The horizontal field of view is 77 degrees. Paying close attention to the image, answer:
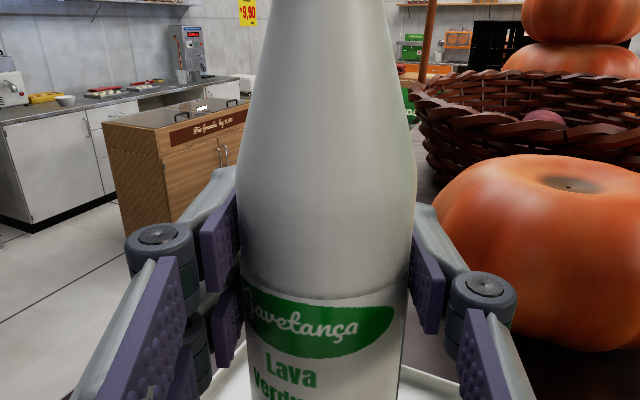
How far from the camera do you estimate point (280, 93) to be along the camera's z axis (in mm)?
92

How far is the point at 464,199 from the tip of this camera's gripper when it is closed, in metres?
0.163

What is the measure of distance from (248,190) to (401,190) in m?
0.038

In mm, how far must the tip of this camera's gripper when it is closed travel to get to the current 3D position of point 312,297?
31

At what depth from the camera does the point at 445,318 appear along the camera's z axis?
11.1 cm

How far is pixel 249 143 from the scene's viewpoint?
0.330 feet

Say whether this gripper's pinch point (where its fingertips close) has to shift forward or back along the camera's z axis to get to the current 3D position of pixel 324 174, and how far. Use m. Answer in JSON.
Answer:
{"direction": "back", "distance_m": 0.041}

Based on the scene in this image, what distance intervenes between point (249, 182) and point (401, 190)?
0.038m

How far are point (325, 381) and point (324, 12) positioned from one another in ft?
0.312

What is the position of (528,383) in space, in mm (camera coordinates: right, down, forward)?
(40, 35, 77)

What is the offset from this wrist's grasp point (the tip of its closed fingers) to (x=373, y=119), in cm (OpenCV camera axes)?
(1.1, -3.4, -3.9)

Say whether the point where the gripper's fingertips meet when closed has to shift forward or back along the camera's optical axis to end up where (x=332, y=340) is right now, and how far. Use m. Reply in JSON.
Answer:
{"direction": "back", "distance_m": 0.025}

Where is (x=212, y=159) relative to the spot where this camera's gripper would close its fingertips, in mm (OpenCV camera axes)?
(-727, -289, 2579)

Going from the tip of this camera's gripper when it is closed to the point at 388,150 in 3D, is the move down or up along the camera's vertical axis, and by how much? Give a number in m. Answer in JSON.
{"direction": "up", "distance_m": 0.028}

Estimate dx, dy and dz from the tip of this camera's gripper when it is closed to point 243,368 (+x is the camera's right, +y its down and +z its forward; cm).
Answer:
(-4.8, 8.6, 11.0)

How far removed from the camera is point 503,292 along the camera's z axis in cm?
9.4

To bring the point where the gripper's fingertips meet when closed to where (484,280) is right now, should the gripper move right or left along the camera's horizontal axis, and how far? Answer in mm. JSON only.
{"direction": "right", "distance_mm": 38}

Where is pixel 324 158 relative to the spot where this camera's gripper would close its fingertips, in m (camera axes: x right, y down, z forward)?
(-0.001, -0.025, -0.041)

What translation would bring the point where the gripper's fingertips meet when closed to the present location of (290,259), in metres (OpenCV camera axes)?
(-0.009, -0.001, -0.032)

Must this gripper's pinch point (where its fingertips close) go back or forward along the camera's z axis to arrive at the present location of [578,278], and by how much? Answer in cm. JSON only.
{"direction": "forward", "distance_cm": 8.2}
